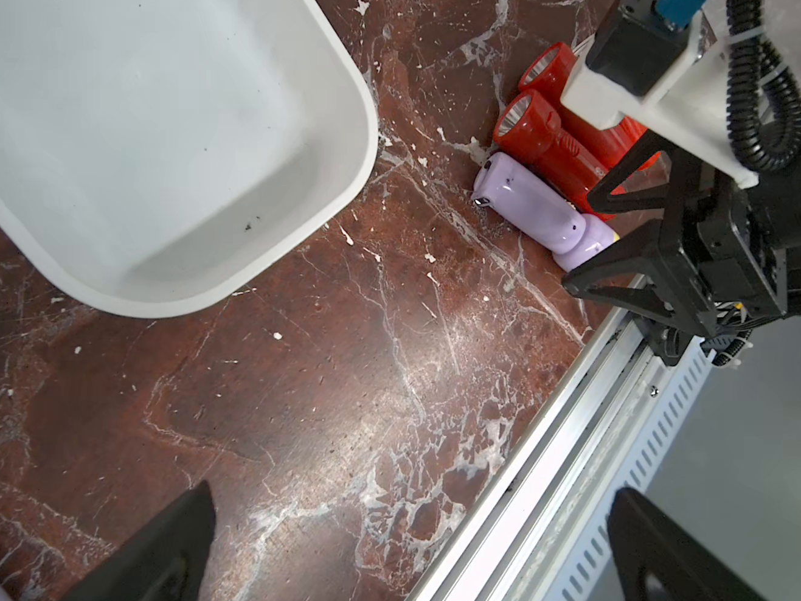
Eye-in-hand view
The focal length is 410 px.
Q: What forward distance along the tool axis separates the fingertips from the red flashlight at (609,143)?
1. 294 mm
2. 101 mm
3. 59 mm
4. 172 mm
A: 1
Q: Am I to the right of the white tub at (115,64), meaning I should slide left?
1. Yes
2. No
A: 1
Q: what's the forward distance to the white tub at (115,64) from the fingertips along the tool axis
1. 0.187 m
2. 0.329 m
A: 1
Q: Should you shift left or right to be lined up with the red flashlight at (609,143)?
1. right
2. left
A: 1
